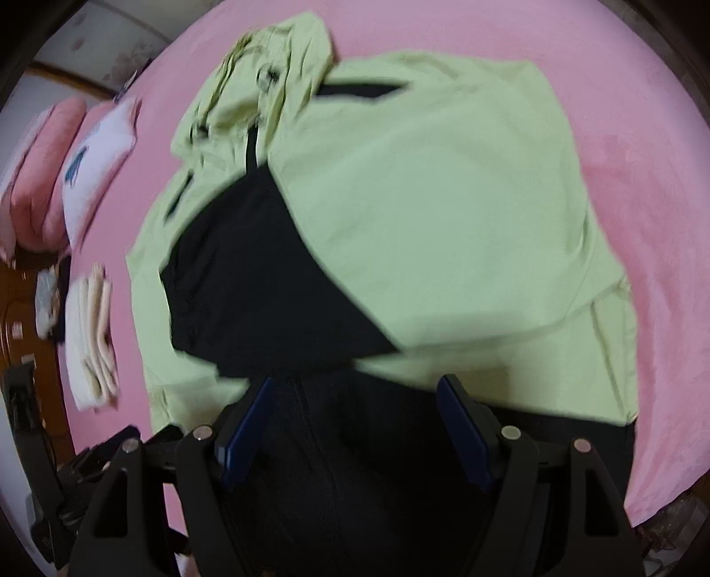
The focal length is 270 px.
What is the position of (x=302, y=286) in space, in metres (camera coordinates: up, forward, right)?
(0.013, 0.202, -0.040)

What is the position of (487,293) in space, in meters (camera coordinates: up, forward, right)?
(0.007, 0.162, 0.086)

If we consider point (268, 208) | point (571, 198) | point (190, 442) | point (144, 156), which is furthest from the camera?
point (144, 156)

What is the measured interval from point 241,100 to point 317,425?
0.346 meters

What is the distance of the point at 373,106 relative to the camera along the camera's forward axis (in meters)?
0.179

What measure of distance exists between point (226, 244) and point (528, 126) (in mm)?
275

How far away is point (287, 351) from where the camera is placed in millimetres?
206

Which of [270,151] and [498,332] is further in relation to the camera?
[270,151]

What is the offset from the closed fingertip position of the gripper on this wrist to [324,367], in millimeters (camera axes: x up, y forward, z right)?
(-11, 71, -24)

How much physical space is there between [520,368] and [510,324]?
3.1cm

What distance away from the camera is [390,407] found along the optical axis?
183 mm

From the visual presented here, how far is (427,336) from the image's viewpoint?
0.175 meters

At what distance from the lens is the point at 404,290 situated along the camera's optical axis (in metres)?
0.182

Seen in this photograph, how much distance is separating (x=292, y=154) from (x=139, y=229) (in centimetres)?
32.7

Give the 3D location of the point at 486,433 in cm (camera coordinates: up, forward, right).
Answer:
(-4.1, 7.3, 4.2)

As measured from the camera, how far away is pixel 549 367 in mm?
144

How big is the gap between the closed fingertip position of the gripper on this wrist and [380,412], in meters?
0.071

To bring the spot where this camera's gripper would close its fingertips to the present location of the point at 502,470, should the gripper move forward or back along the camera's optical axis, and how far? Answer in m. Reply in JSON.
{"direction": "back", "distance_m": 0.071}

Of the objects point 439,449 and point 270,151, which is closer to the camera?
point 439,449

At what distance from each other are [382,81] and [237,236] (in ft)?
0.617

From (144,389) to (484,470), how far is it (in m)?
0.434

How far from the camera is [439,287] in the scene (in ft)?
0.570

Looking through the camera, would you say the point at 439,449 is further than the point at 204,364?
No

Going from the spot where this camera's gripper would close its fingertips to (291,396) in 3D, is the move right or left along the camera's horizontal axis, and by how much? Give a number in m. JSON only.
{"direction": "left", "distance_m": 0.053}

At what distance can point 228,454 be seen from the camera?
66 mm

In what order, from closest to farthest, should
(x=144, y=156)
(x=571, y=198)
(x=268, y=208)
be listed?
(x=571, y=198) → (x=268, y=208) → (x=144, y=156)

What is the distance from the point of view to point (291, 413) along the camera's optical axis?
0.676 ft
